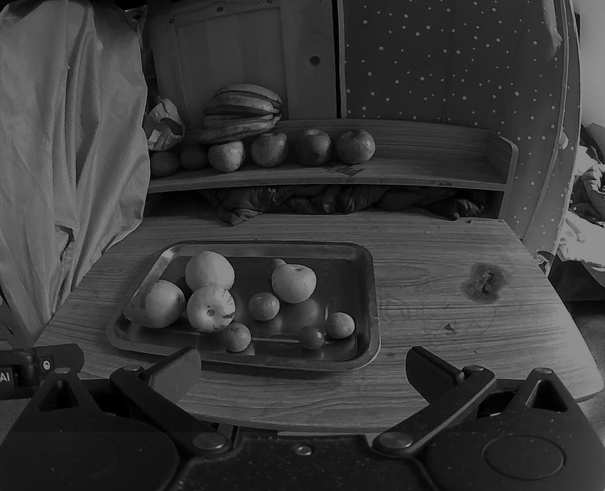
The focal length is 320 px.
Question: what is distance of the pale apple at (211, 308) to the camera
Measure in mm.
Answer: It's about 307 mm away.

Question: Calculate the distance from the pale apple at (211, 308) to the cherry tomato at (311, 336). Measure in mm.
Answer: Somewhere around 104 mm.

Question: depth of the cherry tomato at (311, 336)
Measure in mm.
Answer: It's about 291 mm away.

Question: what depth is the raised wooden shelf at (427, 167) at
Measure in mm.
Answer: About 513 mm.

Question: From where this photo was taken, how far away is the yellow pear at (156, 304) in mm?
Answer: About 306 mm.

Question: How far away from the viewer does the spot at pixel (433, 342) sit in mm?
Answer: Around 293 mm.

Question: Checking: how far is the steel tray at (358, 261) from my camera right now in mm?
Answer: Its depth is about 405 mm.

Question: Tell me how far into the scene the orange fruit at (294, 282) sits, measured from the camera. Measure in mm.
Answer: Depth: 336 mm.

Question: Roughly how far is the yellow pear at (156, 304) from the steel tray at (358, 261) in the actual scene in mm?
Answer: roughly 250 mm

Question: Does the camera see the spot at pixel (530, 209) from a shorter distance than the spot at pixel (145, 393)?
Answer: No.

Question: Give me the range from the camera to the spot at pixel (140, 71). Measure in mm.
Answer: The camera is 493 mm from the spot at pixel (140, 71).

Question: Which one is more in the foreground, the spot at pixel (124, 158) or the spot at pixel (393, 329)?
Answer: Pretty sure it's the spot at pixel (393, 329).

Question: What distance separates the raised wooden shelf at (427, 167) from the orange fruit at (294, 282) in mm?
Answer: Best guess: 337 mm.

